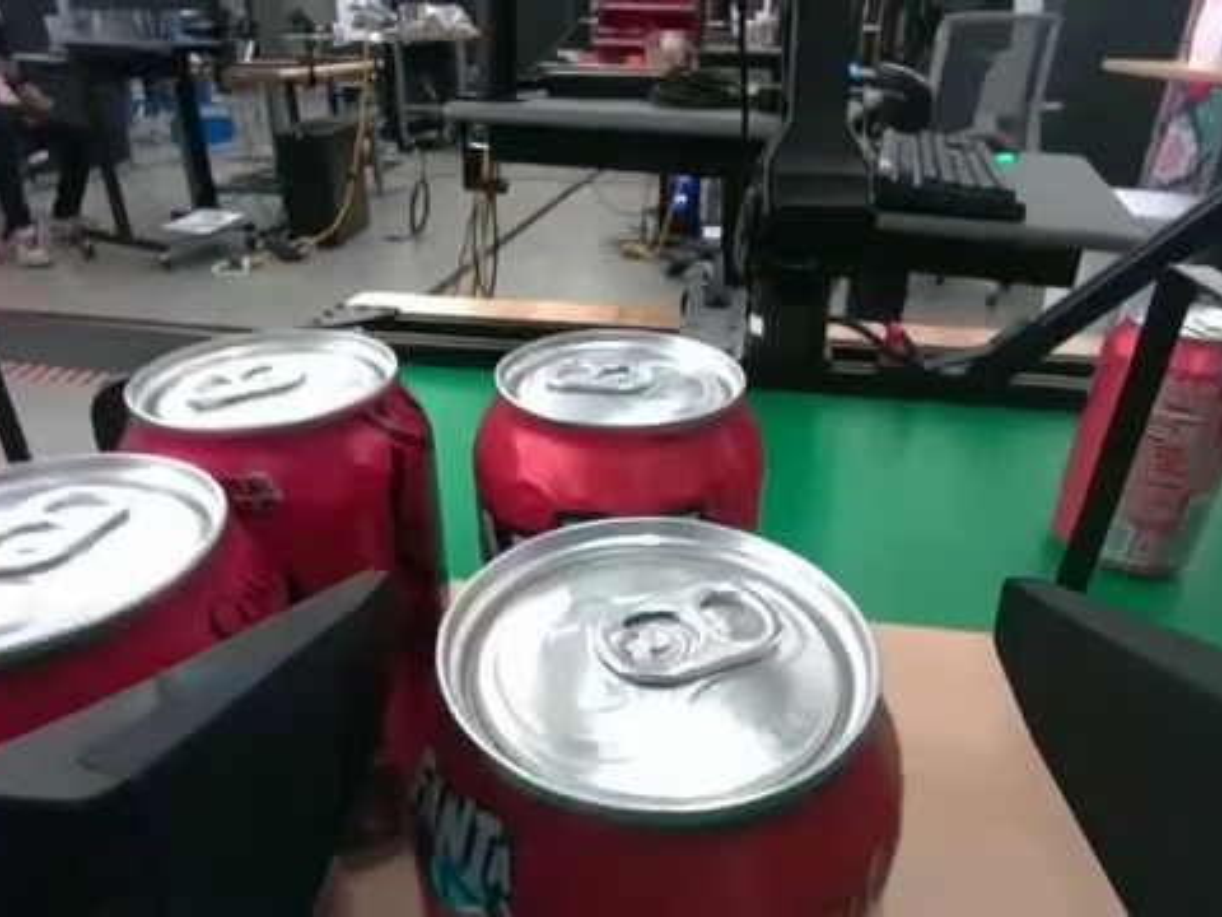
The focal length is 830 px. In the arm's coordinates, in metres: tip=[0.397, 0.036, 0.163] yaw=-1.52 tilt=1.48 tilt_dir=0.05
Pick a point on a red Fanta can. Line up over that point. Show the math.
Red Fanta can: pixel (658, 701)
Spot straight below the gripper: (702, 610)
Error right in the picture ≈ -0.007 m
Error up in the picture ≈ -0.018 m
Picture right, in the arm's axes = (cos(yaw), sin(yaw)) = (cos(-1.52), sin(-1.52)) = (0.051, -0.999)
Picture up, in the arm's axes = (-sin(yaw), cos(yaw)) = (0.999, 0.051)
Move = error right × picture right + error up × picture up = -0.007 × (0.051, -0.999) + (-0.018) × (0.999, 0.051) = (-0.018, 0.006) m
Target = tip + move = (0.397, 0.036) + (-0.018, 0.006) = (0.379, 0.042) m
Length of the move = √((-0.018)² + 0.006²) = 0.019 m
Lined up to begin with (within 0.02 m)? 0.019 < 0.02, so yes
